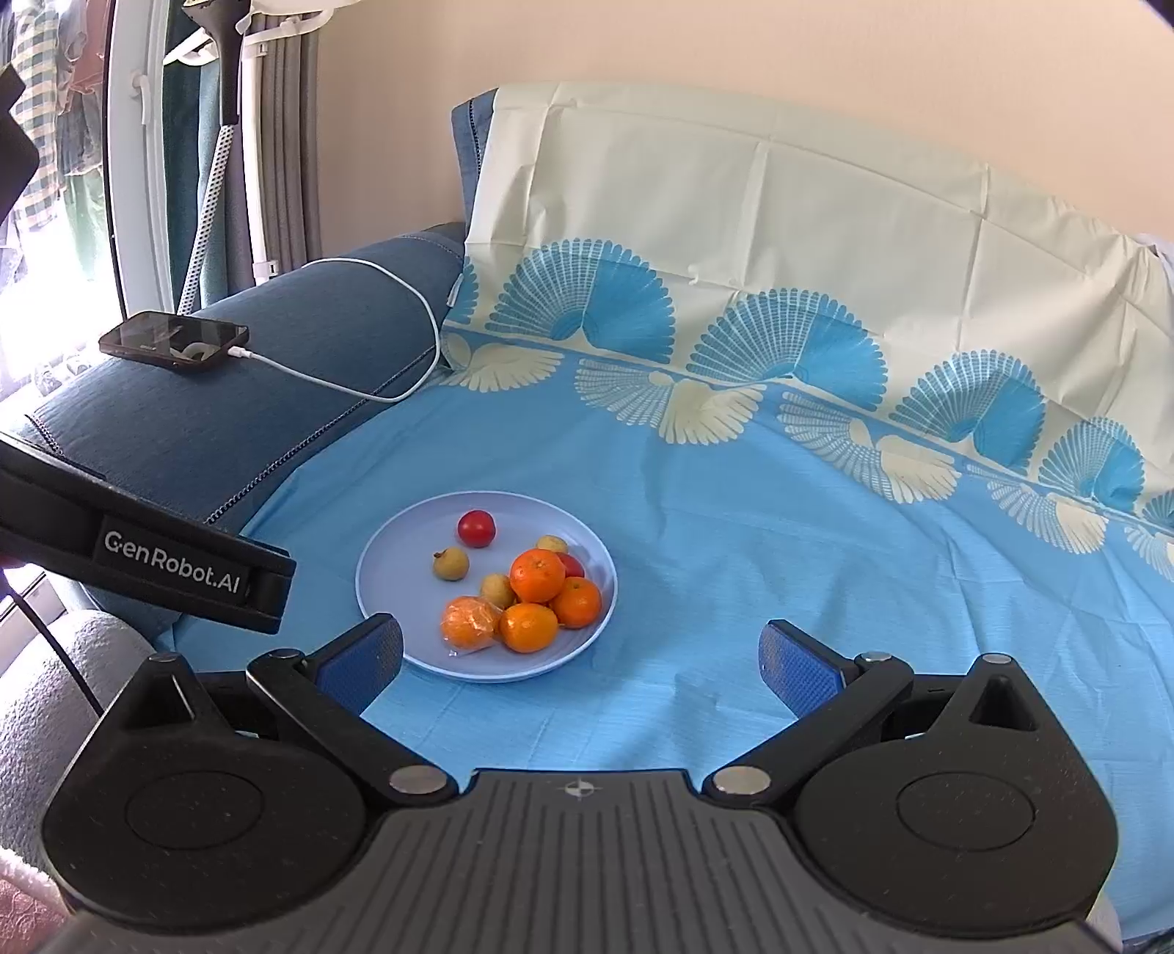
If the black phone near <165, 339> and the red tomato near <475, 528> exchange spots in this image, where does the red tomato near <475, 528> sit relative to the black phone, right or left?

left

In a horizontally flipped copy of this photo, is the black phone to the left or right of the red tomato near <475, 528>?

right

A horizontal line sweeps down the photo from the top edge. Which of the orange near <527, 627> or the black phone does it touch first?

the black phone

